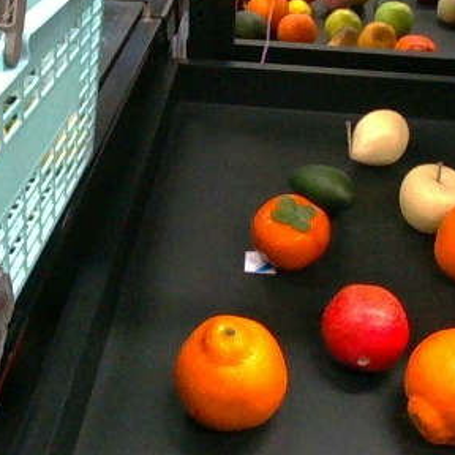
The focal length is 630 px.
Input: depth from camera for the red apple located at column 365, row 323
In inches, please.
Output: about 22.1 in
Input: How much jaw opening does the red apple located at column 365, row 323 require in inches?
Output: about 3.1 in
